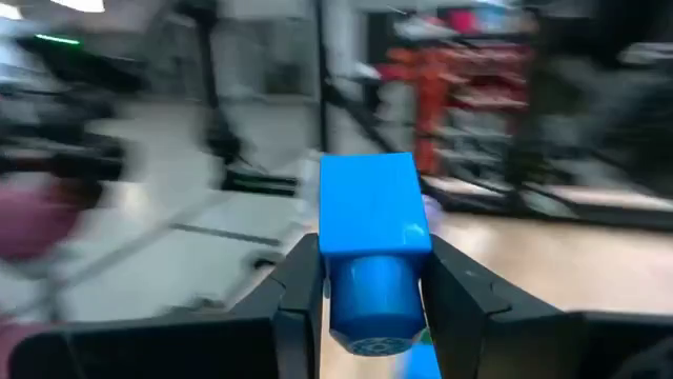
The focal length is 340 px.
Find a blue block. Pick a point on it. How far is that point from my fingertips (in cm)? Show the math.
Where the fingertips would meet: at (371, 249), depth ≈ 10.9 cm
Blue block: at (374, 233), depth ≈ 9.2 cm
Forward = object depth − fingertip depth = 9.2 − 10.9 = -1.7 cm
Right of the fingertips ≈ -0.1 cm
Down from the fingertips ≈ -0.7 cm
Distance = √(forward² + right² + down²) = √((-1.7)² + (-0.1)² + (-0.7)²) = 1.8 cm
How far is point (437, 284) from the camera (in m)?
0.084
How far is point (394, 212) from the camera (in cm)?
9.6
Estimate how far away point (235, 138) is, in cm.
74.6
